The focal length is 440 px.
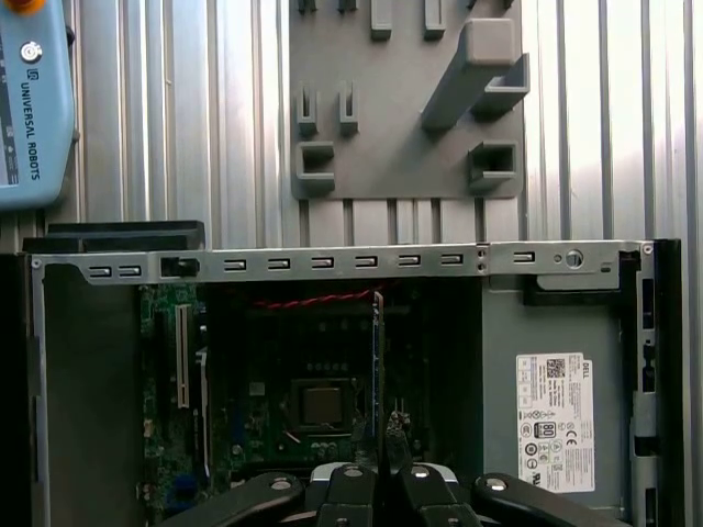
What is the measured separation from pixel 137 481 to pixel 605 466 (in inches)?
13.86

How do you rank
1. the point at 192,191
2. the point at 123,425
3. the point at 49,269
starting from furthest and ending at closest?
1. the point at 192,191
2. the point at 123,425
3. the point at 49,269

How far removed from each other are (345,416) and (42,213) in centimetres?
32.0

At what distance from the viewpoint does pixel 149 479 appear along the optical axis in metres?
0.372

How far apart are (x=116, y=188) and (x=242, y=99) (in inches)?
5.37

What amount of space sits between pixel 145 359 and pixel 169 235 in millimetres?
183

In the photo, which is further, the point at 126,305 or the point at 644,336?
the point at 126,305

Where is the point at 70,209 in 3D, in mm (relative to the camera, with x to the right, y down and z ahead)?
(-245, -53, 378)

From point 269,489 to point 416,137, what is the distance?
1.119 ft

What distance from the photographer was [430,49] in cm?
38.5

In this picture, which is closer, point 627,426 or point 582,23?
point 627,426

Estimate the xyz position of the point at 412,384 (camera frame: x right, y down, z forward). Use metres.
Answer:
(0.054, 0.101, 0.380)

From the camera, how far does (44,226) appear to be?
1.246 ft

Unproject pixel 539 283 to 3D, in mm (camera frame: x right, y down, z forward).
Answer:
(99, 7, 227)

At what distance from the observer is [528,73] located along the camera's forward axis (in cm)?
35.2

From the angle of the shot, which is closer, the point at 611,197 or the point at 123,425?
the point at 123,425

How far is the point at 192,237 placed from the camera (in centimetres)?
24.9

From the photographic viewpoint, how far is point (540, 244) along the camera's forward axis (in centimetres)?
22.5

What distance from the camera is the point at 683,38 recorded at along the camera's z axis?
401mm

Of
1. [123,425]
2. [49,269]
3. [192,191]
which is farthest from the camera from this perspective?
[192,191]

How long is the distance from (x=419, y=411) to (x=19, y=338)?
0.964ft

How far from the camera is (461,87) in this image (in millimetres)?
292

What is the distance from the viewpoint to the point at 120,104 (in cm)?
38.4
